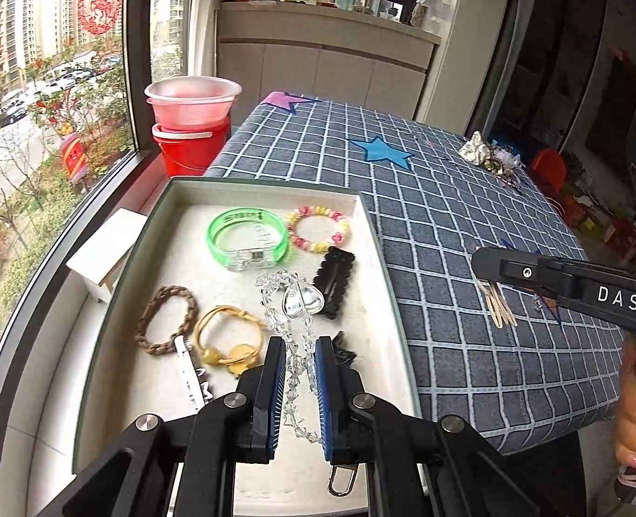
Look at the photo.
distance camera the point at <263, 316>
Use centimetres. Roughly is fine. Its depth is about 22 centimetres.
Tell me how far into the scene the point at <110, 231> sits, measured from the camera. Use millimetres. Approximately 711 millimetres.
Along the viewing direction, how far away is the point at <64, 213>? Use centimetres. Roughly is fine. 67 centimetres, roughly.
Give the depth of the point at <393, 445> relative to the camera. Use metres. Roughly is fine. Around 0.06 metres.
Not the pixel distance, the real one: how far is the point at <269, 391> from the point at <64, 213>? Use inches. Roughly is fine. I get 40 inches.
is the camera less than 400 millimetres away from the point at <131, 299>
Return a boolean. True
